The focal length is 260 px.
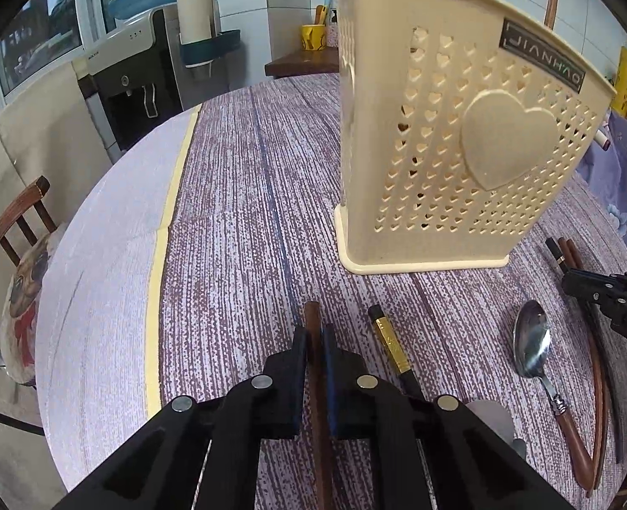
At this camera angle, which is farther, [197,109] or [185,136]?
[197,109]

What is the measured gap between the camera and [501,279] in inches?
5.95

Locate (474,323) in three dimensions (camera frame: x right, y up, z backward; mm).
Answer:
(98, -41, -133)

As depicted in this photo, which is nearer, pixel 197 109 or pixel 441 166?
pixel 441 166

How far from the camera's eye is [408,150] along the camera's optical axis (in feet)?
0.288

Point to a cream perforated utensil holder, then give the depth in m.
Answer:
[461,151], 0.086 m

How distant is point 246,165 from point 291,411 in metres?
0.218

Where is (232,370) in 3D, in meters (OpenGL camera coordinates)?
(-0.043, -0.060, -0.122)

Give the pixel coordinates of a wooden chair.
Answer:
[15, 215]

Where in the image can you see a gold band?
[388,342]

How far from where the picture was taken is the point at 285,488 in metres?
0.085

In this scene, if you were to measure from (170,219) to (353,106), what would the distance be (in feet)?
0.566

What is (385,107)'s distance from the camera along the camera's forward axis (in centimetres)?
7.4

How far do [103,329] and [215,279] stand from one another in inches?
3.74

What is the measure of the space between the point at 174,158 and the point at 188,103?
46.4 centimetres

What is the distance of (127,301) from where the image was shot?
5.70 inches

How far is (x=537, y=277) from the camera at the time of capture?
0.149 metres

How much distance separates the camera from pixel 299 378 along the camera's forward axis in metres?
0.079

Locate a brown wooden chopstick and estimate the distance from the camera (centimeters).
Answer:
(312, 320), 12.8 centimeters

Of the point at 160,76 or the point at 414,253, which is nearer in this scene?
the point at 414,253

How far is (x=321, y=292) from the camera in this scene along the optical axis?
14.9 cm
